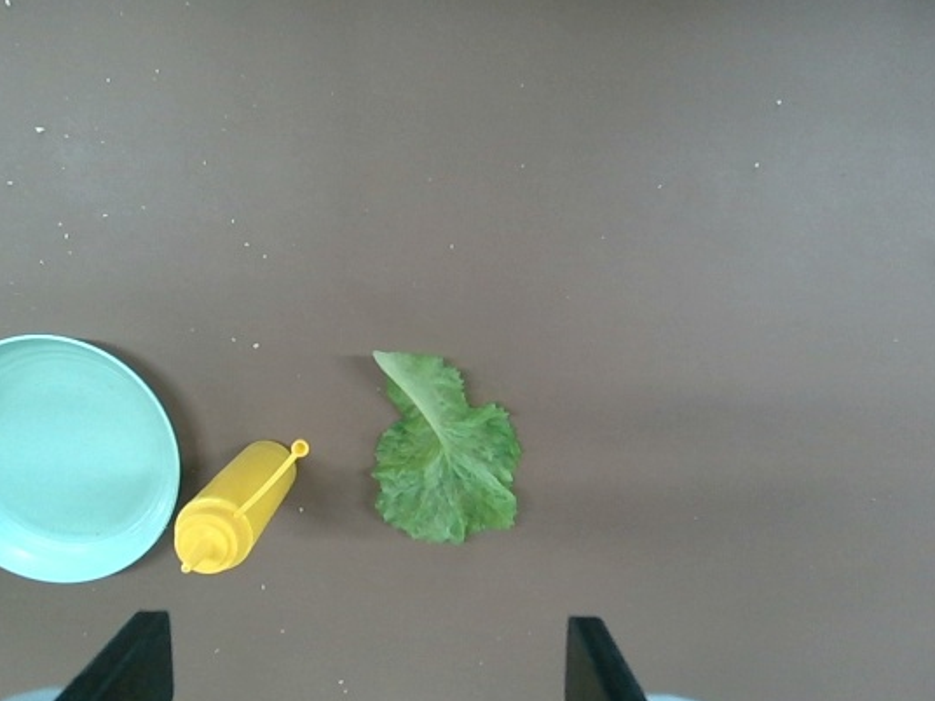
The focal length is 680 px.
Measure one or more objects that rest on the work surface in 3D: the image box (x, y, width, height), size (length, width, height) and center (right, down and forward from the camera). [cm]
- yellow squeeze bottle: [174, 439, 135, 135], [5.7, 4.8, 15.3], [-14.5, 9.6, 45.1] cm
- green lettuce leaf: [373, 352, 147, 192], [14.8, 11.0, 3.3], [-1.4, 7.7, 51.7] cm

